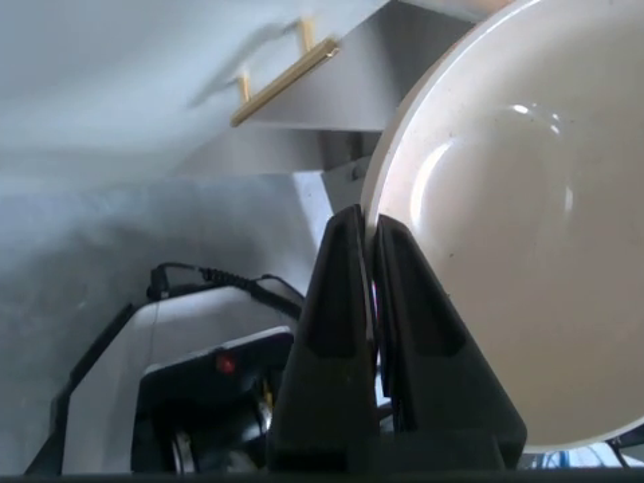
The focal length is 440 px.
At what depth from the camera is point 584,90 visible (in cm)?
14.7

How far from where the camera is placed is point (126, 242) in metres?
0.811

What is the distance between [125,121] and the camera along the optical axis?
38.9 cm

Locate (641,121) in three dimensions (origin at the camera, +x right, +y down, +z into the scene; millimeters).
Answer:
(111, -42, 146)

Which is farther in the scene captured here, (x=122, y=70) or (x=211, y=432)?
(x=211, y=432)

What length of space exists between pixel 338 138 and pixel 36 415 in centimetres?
73.5

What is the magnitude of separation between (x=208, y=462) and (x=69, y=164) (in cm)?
50.7

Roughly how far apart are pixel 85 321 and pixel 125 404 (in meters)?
0.204

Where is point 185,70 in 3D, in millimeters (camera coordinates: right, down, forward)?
(-94, -118, 304)

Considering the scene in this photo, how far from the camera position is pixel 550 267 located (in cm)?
16.8

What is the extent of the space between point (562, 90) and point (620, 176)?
0.039m

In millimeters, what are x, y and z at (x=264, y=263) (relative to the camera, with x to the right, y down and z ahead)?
(-126, 49, 973)

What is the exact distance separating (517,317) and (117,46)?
25.9 centimetres

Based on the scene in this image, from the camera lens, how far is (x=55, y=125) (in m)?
0.366

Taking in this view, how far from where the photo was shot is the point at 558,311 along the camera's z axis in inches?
6.45

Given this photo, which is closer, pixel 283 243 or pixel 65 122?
pixel 65 122

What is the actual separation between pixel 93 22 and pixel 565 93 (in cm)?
22.7

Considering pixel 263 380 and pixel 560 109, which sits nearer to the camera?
pixel 560 109

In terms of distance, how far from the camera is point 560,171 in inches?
6.43

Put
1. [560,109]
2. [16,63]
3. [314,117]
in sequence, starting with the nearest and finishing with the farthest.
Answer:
[560,109] → [16,63] → [314,117]

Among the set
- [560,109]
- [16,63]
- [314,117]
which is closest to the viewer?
[560,109]

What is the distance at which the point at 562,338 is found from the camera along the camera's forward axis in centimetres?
16.0

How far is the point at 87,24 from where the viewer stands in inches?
8.92
